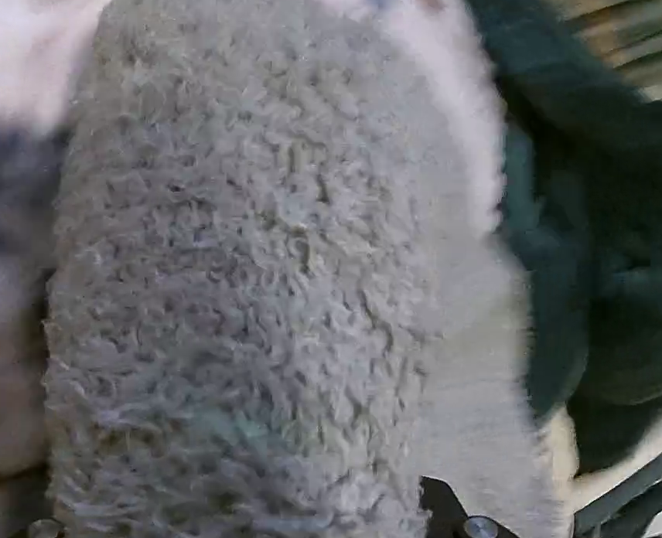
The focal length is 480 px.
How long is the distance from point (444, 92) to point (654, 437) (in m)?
0.684

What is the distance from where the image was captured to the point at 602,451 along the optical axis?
2.193 ft

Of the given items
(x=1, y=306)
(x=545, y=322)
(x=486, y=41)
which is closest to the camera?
(x=1, y=306)

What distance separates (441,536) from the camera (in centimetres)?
8.6

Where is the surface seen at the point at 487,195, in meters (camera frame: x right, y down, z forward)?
(0.153, -0.073, 0.447)

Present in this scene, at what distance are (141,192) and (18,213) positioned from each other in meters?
0.052

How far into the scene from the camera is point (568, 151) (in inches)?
21.39

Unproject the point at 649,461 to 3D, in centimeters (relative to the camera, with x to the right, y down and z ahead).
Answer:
(58.6, 31.7, 67.1)

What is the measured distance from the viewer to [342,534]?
7.1 centimetres

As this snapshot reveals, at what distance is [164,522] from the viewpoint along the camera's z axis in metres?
0.067

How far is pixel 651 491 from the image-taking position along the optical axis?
69.6 centimetres

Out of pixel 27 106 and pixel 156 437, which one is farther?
pixel 27 106

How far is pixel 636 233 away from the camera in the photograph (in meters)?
0.477

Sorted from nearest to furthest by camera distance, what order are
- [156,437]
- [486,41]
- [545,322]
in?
[156,437], [545,322], [486,41]

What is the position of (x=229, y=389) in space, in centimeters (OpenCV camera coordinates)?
(-1.7, 2.0, 7.6)

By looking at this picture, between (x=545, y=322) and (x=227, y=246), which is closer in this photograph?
(x=227, y=246)

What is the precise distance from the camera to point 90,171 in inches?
3.78

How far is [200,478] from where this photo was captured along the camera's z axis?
0.231ft

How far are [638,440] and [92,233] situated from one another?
2.817 feet

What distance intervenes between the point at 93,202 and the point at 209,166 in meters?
0.026

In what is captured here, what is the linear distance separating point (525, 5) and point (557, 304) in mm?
519

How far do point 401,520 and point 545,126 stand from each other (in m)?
0.617
